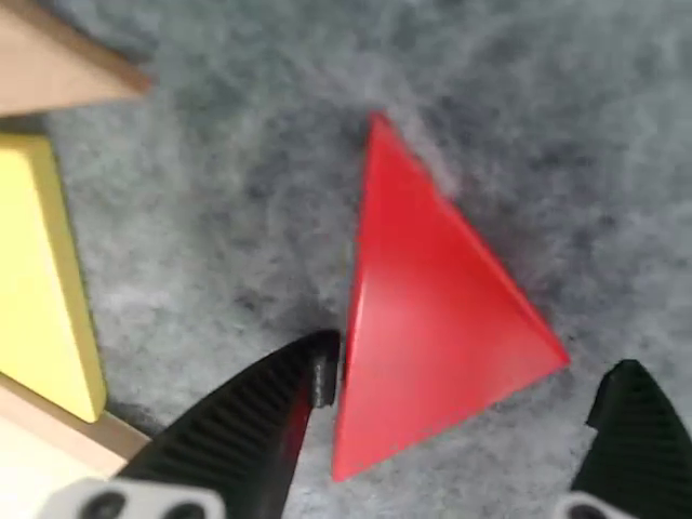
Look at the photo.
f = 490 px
At what distance from the camera does point column 399, row 404 appear? Answer in a sentence. From where the picture was taken, point column 399, row 404 is about 11.7 cm away.
Given 14 cm, is point column 176, row 163 nearer the camera than that? Return a boolean. true
Distance to point column 516, row 360 exceeds distance to point column 263, row 449 by how much? Answer in a sentence. The front-to-back separation from point column 263, row 449 back to point column 516, row 360 is 2.7 cm.
